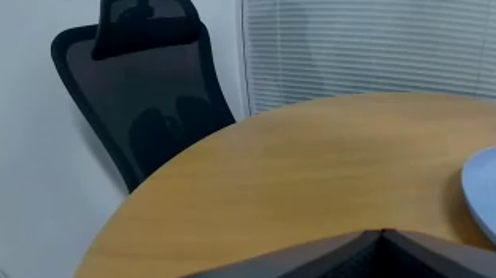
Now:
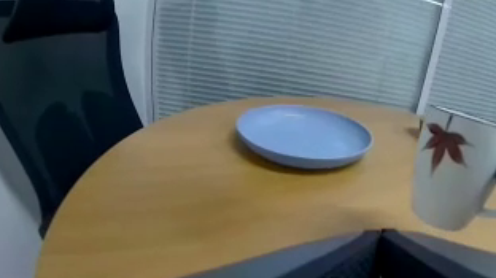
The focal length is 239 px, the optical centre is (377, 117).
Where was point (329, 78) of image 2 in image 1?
[420, 73]
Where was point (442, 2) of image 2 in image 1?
out of view
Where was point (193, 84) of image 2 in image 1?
[286, 86]
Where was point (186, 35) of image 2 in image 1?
[276, 41]
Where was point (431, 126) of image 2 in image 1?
moved
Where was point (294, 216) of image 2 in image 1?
hidden
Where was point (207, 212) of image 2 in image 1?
[268, 220]
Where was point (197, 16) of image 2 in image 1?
[285, 22]
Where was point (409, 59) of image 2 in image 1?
out of view
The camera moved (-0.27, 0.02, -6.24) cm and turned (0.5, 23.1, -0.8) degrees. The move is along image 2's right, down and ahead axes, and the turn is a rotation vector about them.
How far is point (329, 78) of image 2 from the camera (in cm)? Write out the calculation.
In image 1: (420, 73)
Lens distortion: small
With the camera's turn undone = (420, 73) rotated by (-0.5, -23.1, 0.8) degrees = (323, 75)
Disparity in x = 323 - 329 = -6 px, too small to triangulate
Estimated depth ≈ 85.2 cm
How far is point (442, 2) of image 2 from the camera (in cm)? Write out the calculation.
In image 1: out of view, so can't triangulate
Estimated depth ≈ 83.8 cm
